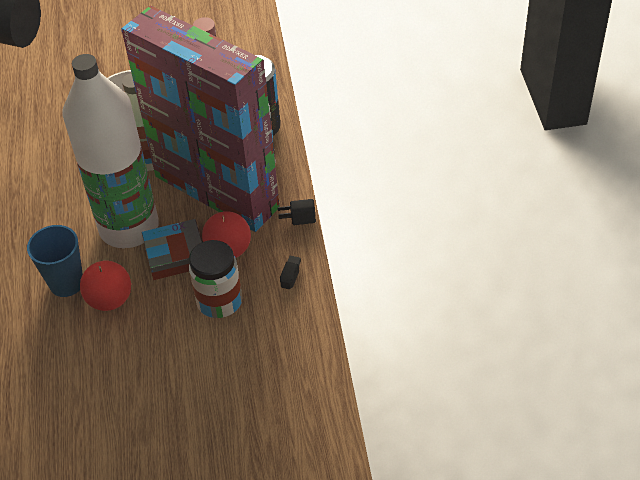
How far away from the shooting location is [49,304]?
1.523m

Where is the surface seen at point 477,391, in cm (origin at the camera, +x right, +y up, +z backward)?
(34.0, -32.7, -239.8)

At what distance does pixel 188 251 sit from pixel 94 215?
0.143m

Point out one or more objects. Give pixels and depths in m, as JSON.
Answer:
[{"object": "bottle", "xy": [109, 156], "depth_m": 1.437}, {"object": "plug", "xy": [290, 272], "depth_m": 1.515}]

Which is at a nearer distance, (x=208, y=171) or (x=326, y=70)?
(x=208, y=171)

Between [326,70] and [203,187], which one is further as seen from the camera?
[326,70]

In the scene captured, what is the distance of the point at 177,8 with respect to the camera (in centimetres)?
191.4

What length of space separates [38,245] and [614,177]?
169.7 cm

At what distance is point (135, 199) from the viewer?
1516mm

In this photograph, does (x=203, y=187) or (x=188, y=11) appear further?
(x=188, y=11)

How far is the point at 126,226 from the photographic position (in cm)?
154.5

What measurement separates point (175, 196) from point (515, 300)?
1141 mm

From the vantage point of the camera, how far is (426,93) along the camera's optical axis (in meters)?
2.990

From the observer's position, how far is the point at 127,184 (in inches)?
58.55

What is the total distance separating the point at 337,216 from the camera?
2.729 meters

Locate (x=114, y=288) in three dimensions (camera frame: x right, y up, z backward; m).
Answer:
(-0.272, -0.064, -1.471)

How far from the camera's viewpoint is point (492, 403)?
2378 millimetres

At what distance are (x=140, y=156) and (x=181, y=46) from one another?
16.5 centimetres
